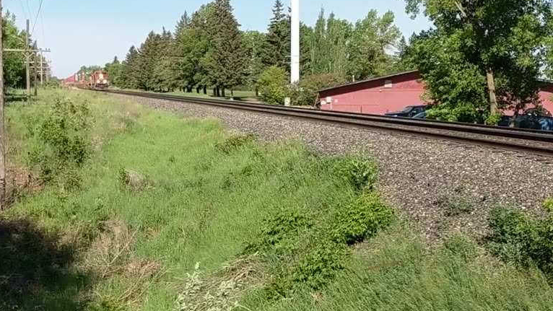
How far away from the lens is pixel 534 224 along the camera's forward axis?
24.2ft

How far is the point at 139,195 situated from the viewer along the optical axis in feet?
52.9

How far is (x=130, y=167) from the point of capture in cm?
2035

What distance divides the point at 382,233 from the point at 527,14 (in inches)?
1182

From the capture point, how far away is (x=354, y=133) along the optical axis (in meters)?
18.3

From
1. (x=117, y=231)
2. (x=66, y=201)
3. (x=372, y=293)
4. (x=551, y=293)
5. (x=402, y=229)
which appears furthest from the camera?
(x=66, y=201)

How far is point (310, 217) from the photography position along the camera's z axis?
1073 cm

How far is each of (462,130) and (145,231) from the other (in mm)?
12467

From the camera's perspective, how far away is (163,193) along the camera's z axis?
1625 centimetres

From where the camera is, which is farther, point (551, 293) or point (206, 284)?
point (206, 284)

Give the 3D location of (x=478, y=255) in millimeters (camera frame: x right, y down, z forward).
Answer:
(2468, 1236, 7563)

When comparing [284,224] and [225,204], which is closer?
[284,224]

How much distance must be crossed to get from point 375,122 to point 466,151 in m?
11.5

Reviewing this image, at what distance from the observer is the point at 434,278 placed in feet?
23.4

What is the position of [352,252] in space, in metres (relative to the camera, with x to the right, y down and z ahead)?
(1.11, 1.43, 8.87)

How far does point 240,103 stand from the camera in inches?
1894

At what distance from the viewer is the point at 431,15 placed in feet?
128

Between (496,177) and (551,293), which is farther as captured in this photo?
(496,177)

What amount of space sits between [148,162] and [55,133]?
139 inches

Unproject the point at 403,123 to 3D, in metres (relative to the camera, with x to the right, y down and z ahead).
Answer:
(5.11, -1.28, 24.92)

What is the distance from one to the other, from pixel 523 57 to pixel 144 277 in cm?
2932

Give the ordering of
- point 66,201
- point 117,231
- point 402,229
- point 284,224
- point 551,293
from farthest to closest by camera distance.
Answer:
point 66,201 → point 117,231 → point 284,224 → point 402,229 → point 551,293

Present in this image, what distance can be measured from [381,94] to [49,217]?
3983 centimetres
